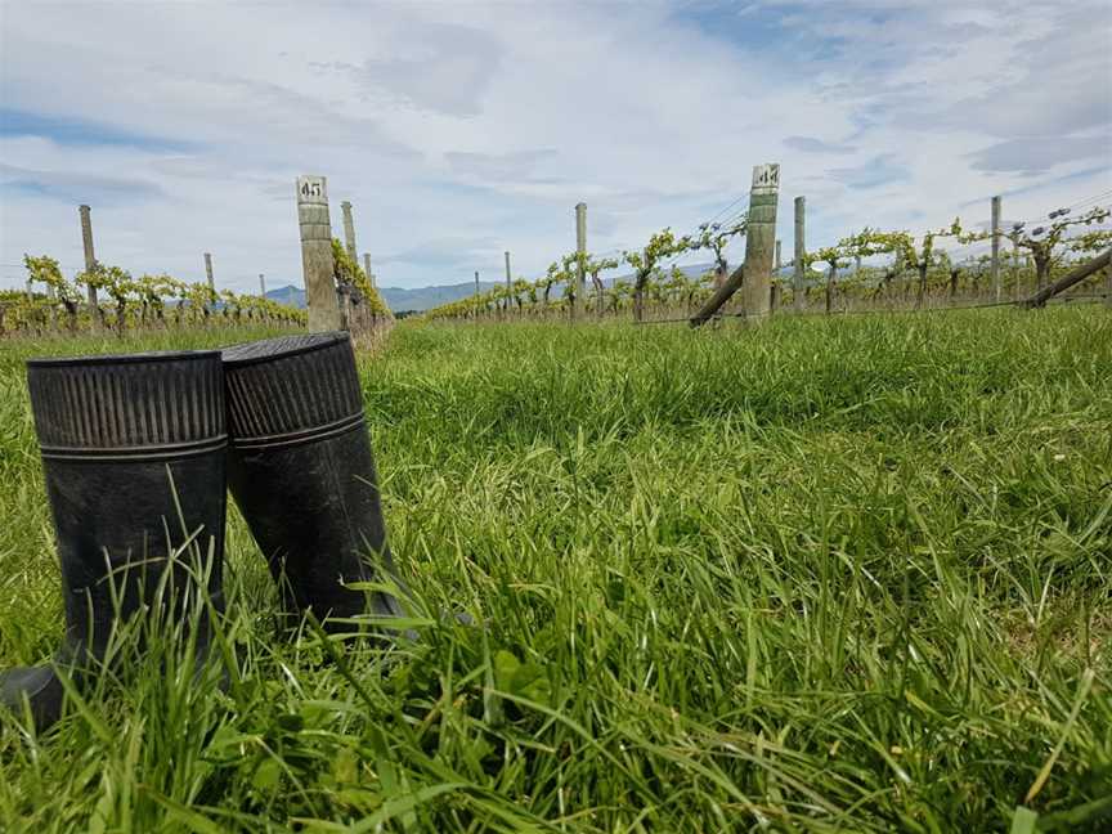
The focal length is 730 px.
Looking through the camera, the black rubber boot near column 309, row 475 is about 24.7 inches away.
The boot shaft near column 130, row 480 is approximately 5.5 inches in width.
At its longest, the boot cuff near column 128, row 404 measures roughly 5.8 inches.
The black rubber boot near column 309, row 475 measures 5.0 inches across.
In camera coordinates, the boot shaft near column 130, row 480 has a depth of 22.1 inches.
